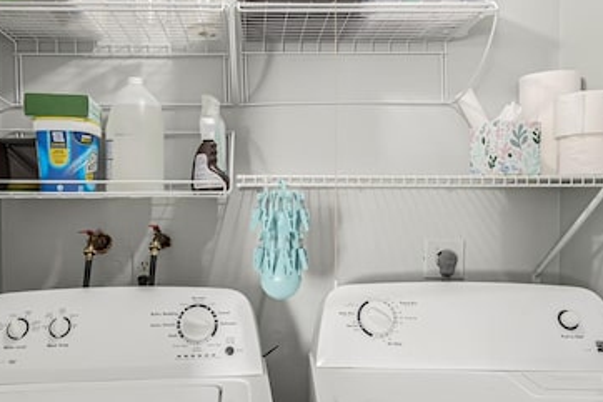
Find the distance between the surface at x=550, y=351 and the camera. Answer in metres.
1.31 meters
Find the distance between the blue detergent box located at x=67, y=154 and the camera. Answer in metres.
1.27 meters
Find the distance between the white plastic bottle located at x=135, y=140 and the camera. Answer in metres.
1.36 meters
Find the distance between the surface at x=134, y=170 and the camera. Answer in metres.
1.36 meters
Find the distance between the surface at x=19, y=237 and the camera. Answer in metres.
1.54 meters
